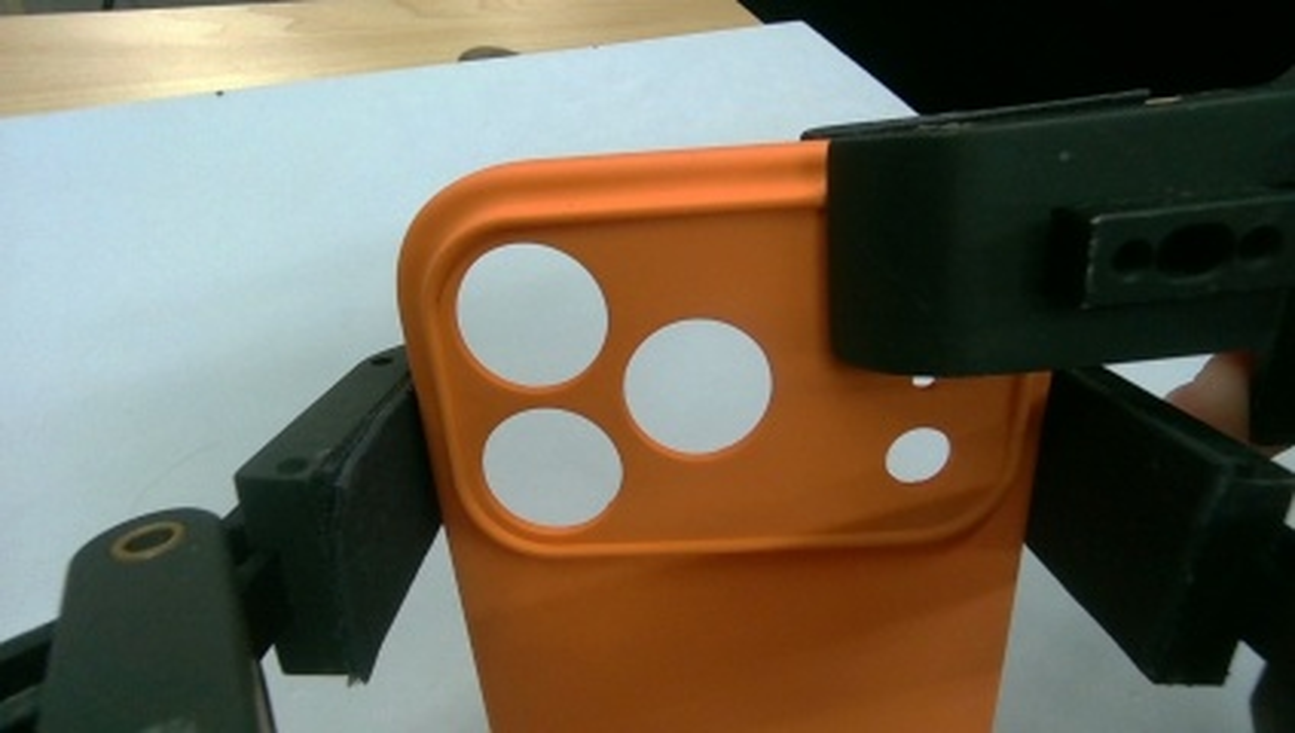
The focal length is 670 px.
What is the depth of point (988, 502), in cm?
7.8
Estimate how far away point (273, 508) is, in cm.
6.3
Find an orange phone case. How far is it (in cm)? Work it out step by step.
Pixel: (774, 597)
Opposite edges: (429, 438), (1033, 438)
Size in pixels = 1033 - 429 = 604 px
Real size: about 7.2 cm
Distance = focal length * real size / size in pixels = 670 * 7.2 / 604 = 8.0 cm
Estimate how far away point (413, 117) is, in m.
0.304
